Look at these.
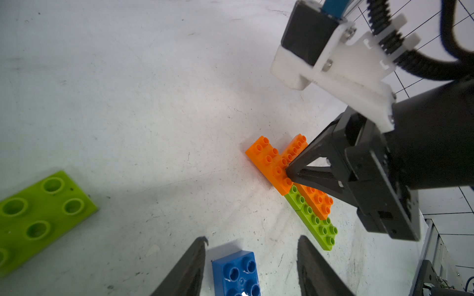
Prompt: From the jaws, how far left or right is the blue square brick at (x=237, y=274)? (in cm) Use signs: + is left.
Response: +0.4

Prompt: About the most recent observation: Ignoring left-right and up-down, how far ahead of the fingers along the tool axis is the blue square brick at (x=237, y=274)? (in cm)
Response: 1.0

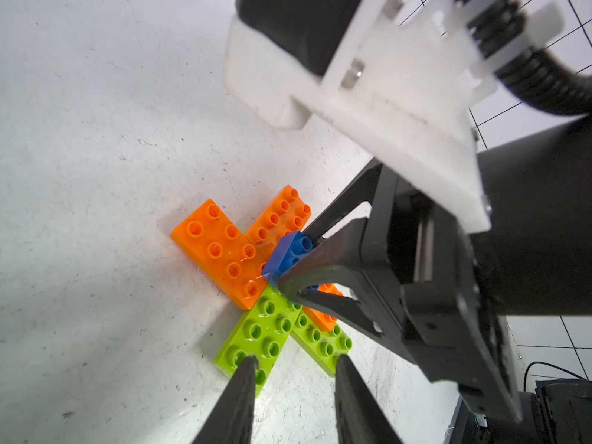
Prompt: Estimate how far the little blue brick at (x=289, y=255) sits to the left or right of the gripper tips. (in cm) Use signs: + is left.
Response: -0.5

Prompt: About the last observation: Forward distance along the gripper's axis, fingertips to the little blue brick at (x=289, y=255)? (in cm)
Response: 6.5

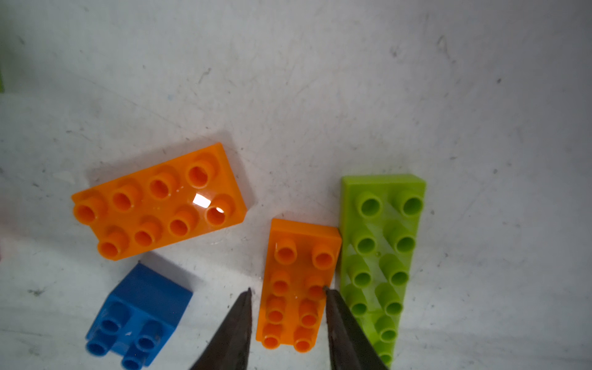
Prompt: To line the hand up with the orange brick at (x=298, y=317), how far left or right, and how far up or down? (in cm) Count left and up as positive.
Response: -0.3, -1.0

